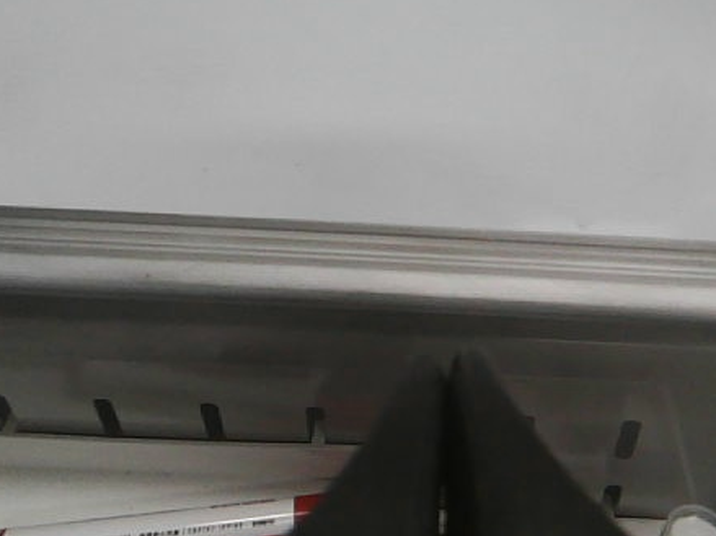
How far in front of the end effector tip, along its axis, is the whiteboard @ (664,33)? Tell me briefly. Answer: Looking down the gripper's axis, the fingertips are behind the whiteboard @ (664,33) by 100 millimetres.
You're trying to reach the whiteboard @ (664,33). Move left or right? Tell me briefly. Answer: Aligning the TCP with the whiteboard @ (664,33) requires a shift to the right.
